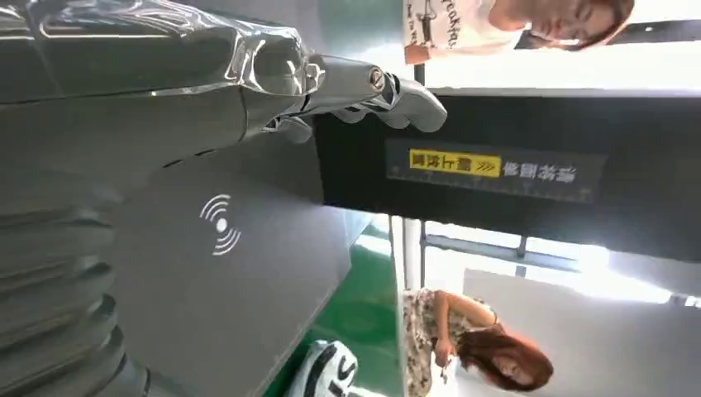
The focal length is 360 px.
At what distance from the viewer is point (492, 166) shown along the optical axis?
1.141ft

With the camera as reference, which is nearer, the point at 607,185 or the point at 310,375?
the point at 607,185

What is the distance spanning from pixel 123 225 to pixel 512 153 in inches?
12.71

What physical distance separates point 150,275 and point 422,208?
0.271 metres

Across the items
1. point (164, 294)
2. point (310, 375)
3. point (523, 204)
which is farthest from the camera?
point (310, 375)

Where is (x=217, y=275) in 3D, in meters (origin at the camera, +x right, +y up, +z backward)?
(-0.119, -0.064, -0.304)

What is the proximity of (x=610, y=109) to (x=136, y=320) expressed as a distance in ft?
1.291

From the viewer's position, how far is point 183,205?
0.266 meters

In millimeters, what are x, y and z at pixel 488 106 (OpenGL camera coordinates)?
(123, 87, -327)

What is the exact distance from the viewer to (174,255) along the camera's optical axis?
26.2 cm

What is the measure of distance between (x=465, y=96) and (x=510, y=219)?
13.3 centimetres

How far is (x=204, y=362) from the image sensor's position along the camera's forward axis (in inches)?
11.77

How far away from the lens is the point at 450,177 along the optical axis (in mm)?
372

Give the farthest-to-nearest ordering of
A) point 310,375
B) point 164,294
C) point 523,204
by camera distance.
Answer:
point 310,375 > point 523,204 > point 164,294

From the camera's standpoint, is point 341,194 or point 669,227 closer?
point 669,227

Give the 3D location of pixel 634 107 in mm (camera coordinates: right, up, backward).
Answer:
(222, 74, -279)

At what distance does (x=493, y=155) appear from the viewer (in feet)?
1.125

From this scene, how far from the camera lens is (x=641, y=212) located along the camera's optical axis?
307 millimetres

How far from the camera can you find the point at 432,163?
0.374m

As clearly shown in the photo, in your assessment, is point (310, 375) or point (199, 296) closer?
point (199, 296)

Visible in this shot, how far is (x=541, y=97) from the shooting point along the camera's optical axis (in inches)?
12.03

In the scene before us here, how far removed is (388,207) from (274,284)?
0.154 metres

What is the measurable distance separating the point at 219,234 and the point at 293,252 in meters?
0.121
